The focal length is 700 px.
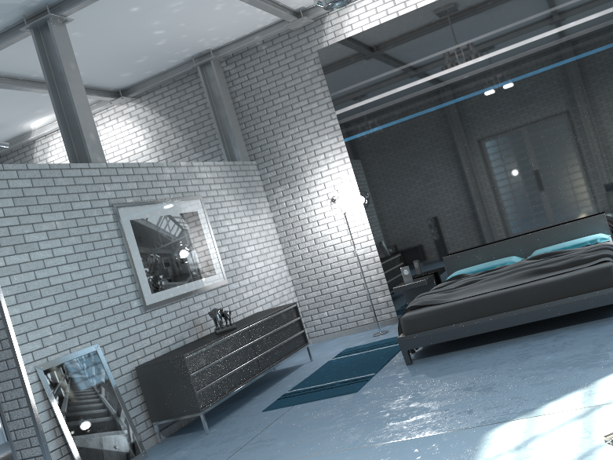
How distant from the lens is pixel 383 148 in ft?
27.2

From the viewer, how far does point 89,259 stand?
19.4 ft

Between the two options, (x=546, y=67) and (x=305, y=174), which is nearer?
(x=546, y=67)

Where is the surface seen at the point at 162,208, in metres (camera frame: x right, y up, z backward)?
(-1.43, 0.21, -7.00)

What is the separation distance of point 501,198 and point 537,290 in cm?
245

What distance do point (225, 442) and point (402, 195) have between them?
13.1ft

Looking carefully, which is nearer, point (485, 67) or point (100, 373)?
point (100, 373)

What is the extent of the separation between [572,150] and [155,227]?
177 inches

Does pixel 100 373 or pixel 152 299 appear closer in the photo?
pixel 100 373

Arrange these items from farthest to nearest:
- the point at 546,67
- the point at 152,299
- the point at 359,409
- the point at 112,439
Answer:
1. the point at 546,67
2. the point at 152,299
3. the point at 112,439
4. the point at 359,409

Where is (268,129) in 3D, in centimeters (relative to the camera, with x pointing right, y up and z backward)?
(-48, 129, -904)

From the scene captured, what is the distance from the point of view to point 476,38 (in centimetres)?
775

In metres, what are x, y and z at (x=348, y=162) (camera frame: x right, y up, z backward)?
(0.52, 0.84, -8.65)

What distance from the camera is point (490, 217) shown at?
25.8ft

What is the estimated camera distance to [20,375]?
501cm

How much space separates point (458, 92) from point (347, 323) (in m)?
3.18

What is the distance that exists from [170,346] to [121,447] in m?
1.25

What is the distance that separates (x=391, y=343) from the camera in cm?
726

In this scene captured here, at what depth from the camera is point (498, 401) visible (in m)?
4.19

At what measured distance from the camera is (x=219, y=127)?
9.04 meters

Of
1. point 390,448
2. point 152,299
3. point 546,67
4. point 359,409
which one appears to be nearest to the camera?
point 390,448

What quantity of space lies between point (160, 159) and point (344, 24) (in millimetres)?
3164

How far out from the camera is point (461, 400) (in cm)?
444
